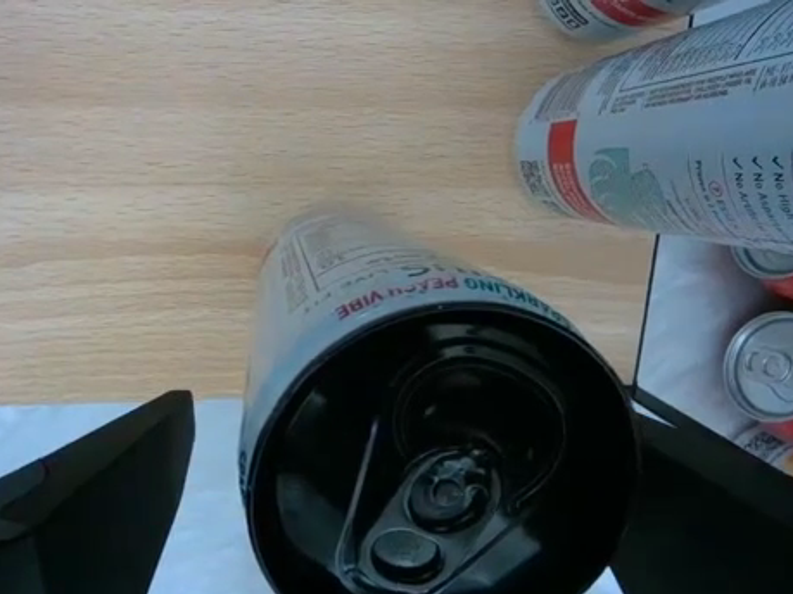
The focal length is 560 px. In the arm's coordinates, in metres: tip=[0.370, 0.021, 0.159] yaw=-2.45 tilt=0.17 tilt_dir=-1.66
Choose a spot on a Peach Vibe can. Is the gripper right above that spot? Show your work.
Peach Vibe can: at (429, 441)
Spot straight below the gripper: (371, 414)
Offset right in the picture ≈ 0.005 m
Offset up in the picture ≈ 0.004 m
Picture right, in the arm's axes = (cos(yaw), sin(yaw)) = (cos(-2.45), sin(-2.45)) = (-0.770, -0.638)
Picture up, in the arm's axes = (-sin(yaw), cos(yaw)) = (0.638, -0.770)
Move = offset right * picture right + offset up * picture up = 0.005 * (-0.770, -0.638) + 0.004 * (0.638, -0.770) = (-0.001, -0.006) m
New position = tip + move = (0.370, 0.021) + (-0.001, -0.006) = (0.369, 0.015) m
Distance to move = sqrt((-0.001)^2 + (-0.006)^2) = 0.006 m
Lined up (within 0.02 m)? 0.006 < 0.02, so yes
